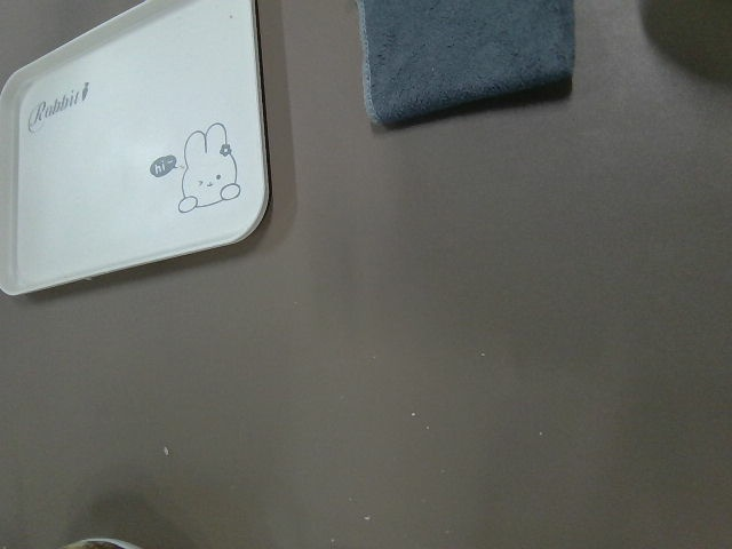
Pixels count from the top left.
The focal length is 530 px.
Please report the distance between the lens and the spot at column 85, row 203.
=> 46.1 cm.
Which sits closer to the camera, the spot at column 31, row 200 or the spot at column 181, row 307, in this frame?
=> The spot at column 181, row 307.
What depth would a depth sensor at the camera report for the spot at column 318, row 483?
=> 33.6 cm.
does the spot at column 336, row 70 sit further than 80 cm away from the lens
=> Nope.
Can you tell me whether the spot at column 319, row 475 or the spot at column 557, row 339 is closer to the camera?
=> The spot at column 557, row 339.
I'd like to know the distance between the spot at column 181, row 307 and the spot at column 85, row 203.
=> 14.8 cm.
